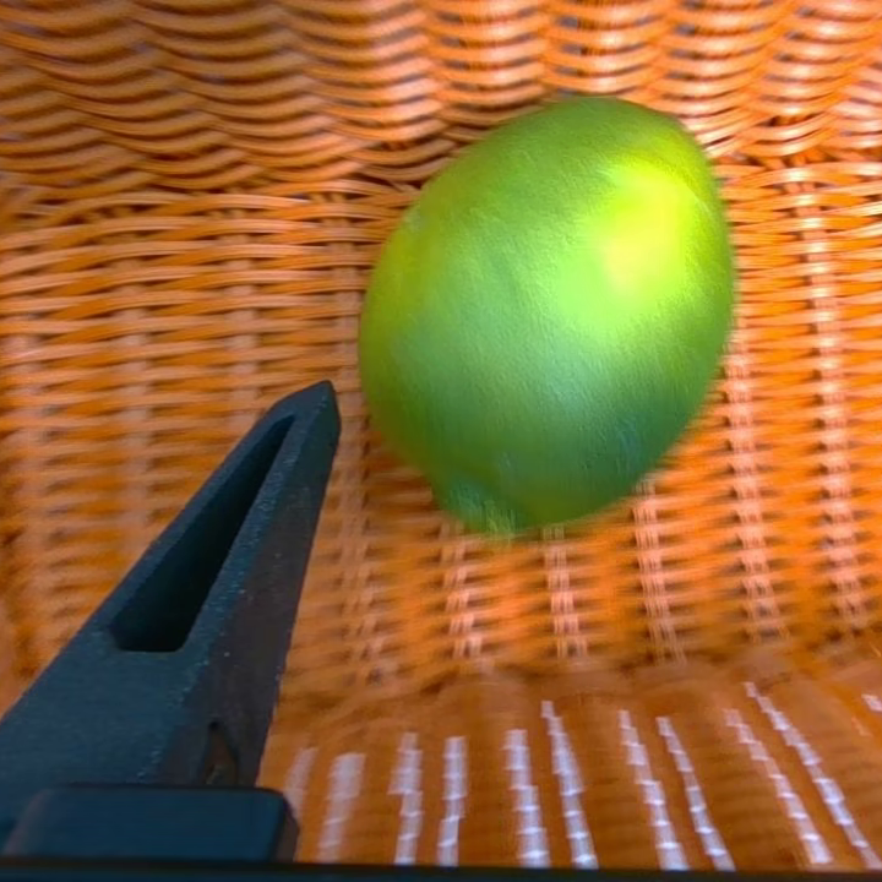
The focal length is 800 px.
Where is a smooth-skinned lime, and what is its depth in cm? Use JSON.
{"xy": [549, 311], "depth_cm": 14.1}
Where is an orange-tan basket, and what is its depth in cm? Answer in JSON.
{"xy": [121, 305], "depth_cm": 18.4}
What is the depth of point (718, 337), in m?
0.161
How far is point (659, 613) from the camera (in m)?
0.197
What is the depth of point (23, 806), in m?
0.061
